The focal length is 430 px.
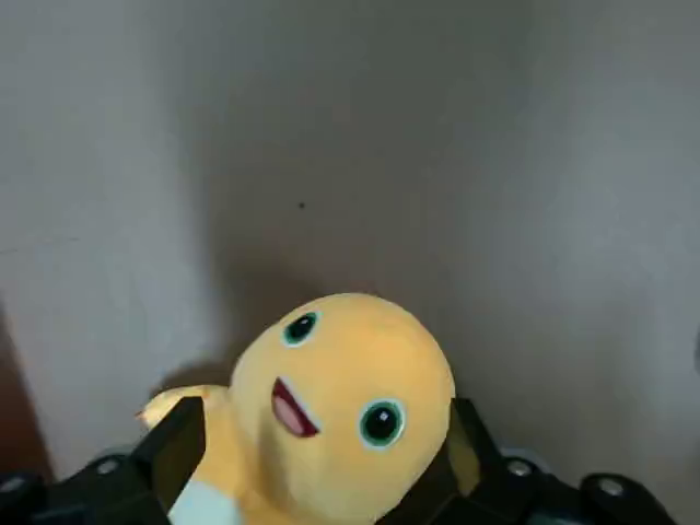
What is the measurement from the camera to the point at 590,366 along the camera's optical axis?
1.052 ft

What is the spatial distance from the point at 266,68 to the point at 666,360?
0.36m

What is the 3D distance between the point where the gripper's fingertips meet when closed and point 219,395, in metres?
0.06

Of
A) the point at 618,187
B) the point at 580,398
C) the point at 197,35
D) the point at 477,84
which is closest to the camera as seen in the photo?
the point at 197,35

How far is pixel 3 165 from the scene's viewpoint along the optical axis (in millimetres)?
241

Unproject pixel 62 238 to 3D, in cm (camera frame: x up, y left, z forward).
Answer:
(1.8, 17.5, 25.4)

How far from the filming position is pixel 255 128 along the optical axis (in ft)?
0.83

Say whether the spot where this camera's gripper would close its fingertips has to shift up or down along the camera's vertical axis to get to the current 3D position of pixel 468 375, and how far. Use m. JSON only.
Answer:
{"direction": "down", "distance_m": 0.028}

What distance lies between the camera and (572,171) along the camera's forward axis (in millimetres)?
285

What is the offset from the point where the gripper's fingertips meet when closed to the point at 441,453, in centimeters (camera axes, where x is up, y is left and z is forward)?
(-8.8, -7.5, 16.1)

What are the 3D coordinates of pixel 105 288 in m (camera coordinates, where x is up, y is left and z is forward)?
(-0.012, 0.154, 0.264)

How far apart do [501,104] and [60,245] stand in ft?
0.94

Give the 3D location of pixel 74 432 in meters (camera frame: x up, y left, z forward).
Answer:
(-0.110, 0.185, 0.281)

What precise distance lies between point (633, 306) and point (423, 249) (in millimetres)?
170

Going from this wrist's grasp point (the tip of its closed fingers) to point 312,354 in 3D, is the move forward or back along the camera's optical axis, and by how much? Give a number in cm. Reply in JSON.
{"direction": "back", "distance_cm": 1.9}

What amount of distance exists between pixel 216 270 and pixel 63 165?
0.345ft

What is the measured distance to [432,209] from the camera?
0.28 meters

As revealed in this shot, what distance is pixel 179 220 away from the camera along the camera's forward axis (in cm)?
26.1

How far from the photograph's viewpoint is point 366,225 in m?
0.28

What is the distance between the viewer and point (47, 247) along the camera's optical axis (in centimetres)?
25.4

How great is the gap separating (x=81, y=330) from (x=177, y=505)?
6.69 inches

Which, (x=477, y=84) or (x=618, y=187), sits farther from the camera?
(x=618, y=187)

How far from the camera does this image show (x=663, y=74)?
27.8 centimetres

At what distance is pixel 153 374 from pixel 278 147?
0.556ft

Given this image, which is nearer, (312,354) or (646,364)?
(312,354)

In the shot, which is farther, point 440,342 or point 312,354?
point 440,342

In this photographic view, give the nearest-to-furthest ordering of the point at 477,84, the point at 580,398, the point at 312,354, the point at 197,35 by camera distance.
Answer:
1. the point at 312,354
2. the point at 197,35
3. the point at 477,84
4. the point at 580,398
